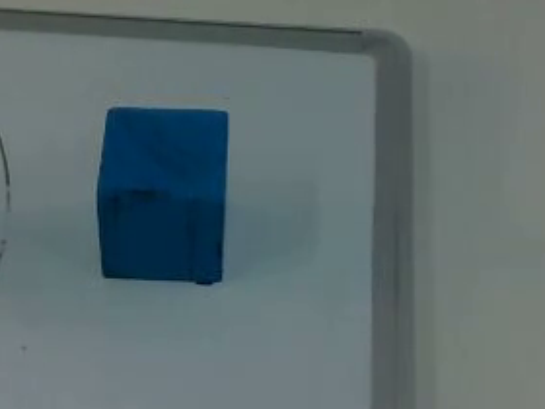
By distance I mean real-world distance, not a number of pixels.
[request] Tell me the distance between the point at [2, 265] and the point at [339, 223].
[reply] Approximately 14 cm.
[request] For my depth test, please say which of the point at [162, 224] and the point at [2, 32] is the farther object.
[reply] The point at [2, 32] is more distant.
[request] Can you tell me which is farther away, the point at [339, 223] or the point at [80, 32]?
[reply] I think the point at [80, 32].
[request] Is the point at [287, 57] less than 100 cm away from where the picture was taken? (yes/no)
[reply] yes
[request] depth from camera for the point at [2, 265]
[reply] About 49 cm.
